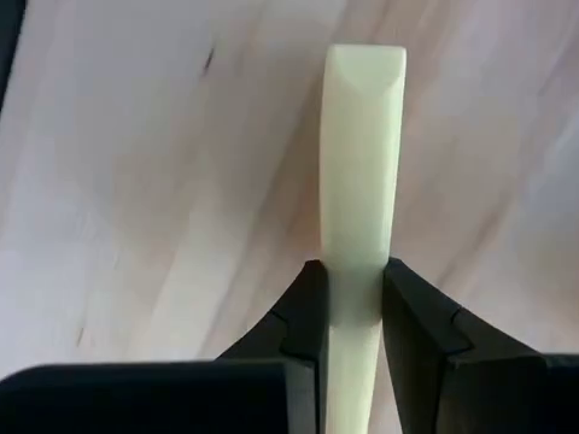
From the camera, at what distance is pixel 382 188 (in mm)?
77

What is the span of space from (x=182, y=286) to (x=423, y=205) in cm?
7.6

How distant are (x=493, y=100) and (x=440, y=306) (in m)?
0.06

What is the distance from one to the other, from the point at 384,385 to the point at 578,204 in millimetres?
87

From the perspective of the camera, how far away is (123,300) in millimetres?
122

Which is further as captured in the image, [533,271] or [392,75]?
[533,271]

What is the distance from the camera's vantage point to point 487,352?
58 millimetres

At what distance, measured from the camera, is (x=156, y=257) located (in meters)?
0.12

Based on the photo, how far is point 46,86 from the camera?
0.10 meters

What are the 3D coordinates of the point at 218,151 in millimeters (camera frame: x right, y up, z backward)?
(-19, 18, -108)

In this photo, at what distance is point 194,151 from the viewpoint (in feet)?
0.35

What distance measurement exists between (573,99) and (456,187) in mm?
40

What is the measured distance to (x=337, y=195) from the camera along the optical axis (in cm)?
7.8

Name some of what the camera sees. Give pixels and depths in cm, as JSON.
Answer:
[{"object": "pale yellow knife handle", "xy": [362, 157], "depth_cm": 7.4}]

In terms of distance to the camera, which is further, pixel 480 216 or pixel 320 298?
pixel 480 216

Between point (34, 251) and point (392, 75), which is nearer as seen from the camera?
point (392, 75)

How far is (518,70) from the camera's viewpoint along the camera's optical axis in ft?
0.33

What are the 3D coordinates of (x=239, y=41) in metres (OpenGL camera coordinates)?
(-0.012, 0.044, -0.099)
